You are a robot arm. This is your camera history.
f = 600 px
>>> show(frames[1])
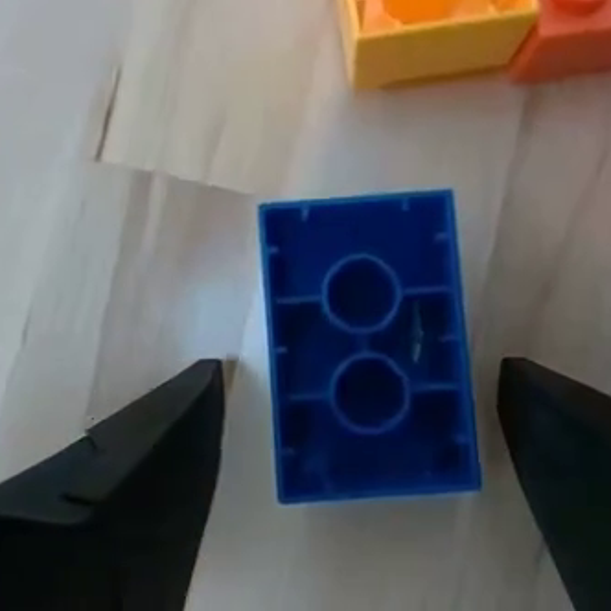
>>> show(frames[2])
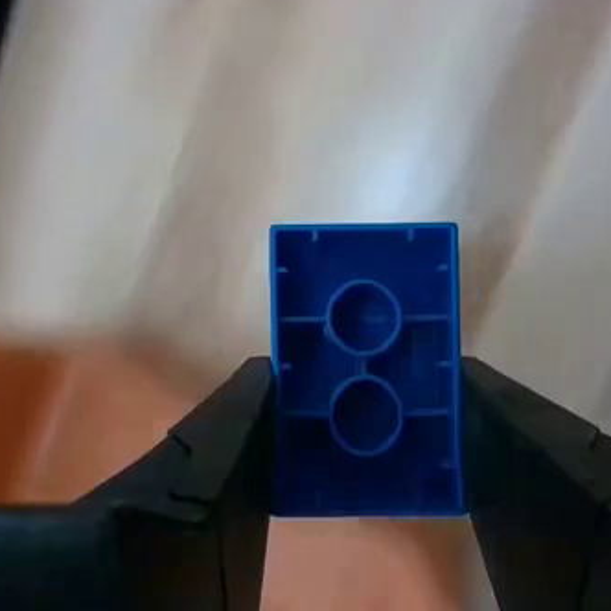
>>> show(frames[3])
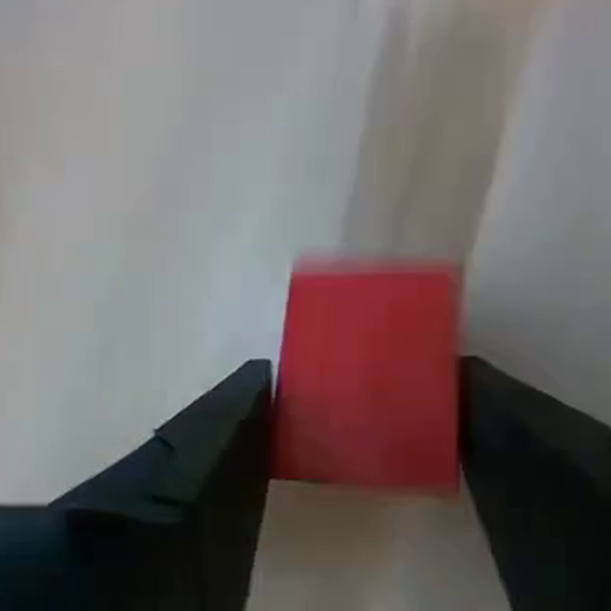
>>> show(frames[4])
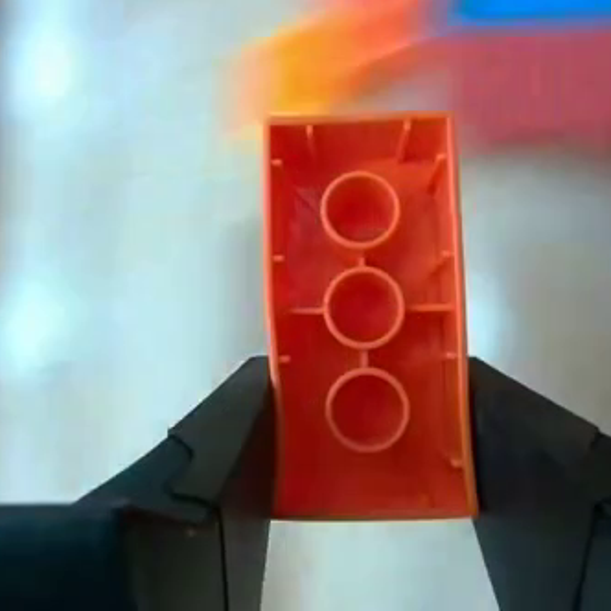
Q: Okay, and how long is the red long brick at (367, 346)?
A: 0.064 m or so.
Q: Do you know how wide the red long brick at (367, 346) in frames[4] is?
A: It's about 0.030 m across.
